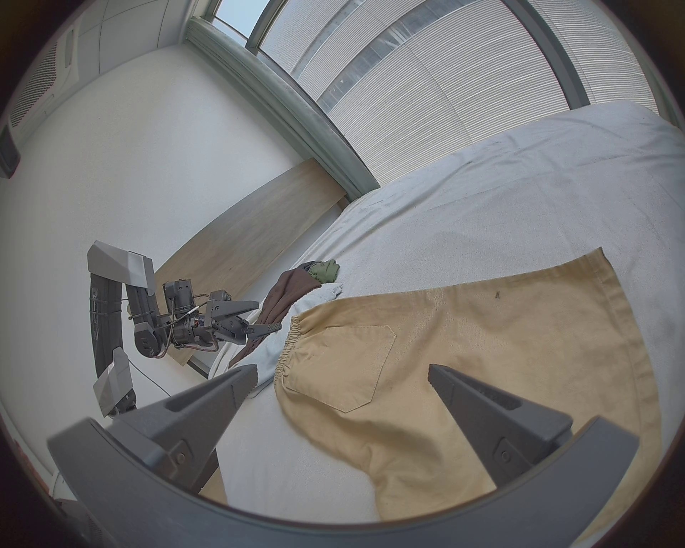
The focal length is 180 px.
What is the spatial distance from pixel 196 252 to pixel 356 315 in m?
0.894

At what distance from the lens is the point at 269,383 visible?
34.6cm

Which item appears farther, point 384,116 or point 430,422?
point 384,116

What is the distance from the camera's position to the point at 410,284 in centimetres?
30.3

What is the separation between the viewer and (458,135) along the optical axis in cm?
76.6

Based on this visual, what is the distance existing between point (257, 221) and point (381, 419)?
3.481 ft

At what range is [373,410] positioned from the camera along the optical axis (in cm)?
15.5

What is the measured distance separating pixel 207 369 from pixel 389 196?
47.86 inches

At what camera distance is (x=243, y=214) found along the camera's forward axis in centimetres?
92.6

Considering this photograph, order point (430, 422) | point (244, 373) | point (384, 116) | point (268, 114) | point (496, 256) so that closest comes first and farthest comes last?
point (244, 373) < point (430, 422) < point (496, 256) < point (384, 116) < point (268, 114)

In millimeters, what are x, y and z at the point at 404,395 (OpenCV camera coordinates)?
(62, 119, 157)

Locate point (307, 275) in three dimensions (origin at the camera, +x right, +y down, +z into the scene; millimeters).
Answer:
(-100, 3, 541)

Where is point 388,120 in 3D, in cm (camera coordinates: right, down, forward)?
(29.1, -95.0, 92.3)

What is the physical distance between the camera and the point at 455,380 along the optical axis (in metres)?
0.066

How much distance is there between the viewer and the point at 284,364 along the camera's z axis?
29.0 cm

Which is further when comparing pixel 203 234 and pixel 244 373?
pixel 203 234

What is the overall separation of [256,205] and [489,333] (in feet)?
3.728

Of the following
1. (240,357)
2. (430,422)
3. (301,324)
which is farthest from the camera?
(240,357)

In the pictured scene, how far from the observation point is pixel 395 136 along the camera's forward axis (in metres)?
0.972

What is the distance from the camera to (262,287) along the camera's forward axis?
95.5 centimetres

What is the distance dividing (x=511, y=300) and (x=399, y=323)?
0.451 ft

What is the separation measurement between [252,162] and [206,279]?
79.6 cm

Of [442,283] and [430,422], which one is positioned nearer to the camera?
[430,422]
